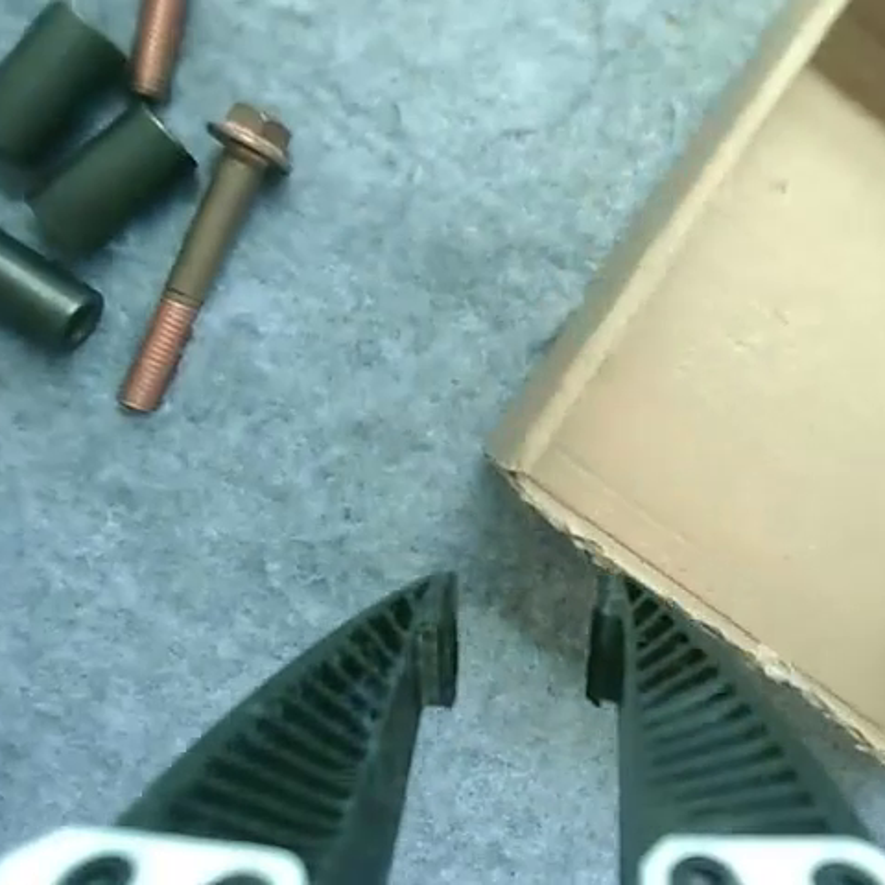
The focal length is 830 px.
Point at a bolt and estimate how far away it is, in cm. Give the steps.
Position in the image: (201, 249)
Edges: (167, 389), (260, 109)
Size in the image = sqrt((260 - 167)^2 + (389 - 109)^2) = 295 px
Real size ≈ 6.9 cm
Depth = focal length * real size / size in the image = 830 * 6.9 / 295 = 19.4 cm
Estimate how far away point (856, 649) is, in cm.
23.2
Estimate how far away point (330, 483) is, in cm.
20.9
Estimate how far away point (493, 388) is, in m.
0.213
